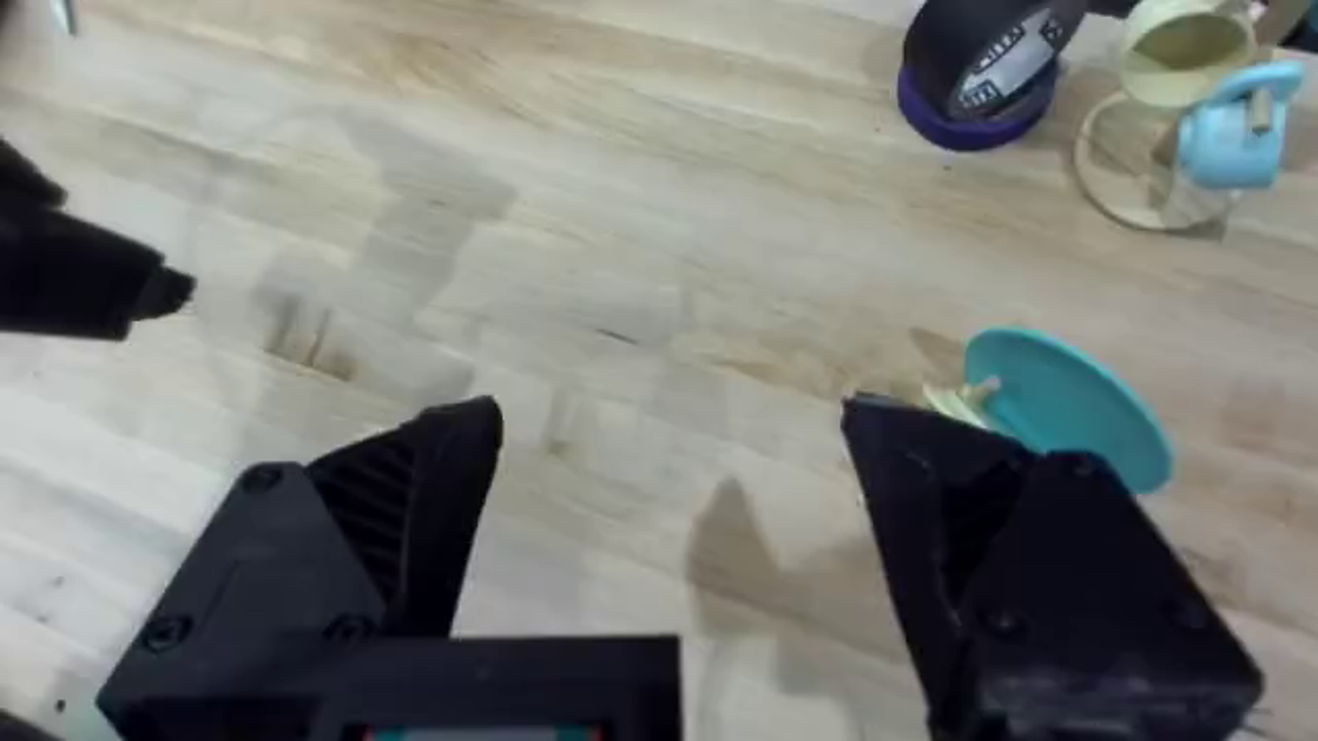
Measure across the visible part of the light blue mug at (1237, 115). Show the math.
True size ≈ 5.9 cm
Opposite edges: (1219, 187), (1250, 65)
Size in pixels = √((1250 − 1219)² + (187 − 65)²) = 126 px
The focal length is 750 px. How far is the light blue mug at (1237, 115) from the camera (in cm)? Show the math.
Depth = focal length × true size / size in pixels = 750 × 5.9 / 126 = 35.1 cm
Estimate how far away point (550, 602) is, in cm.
47.7
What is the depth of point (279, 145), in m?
0.60
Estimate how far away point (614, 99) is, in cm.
55.8
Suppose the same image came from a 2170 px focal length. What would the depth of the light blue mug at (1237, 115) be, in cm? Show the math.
Depth = focal length × true size / size in pixels = 2170 × 5.9 / 126 = 101.6 cm
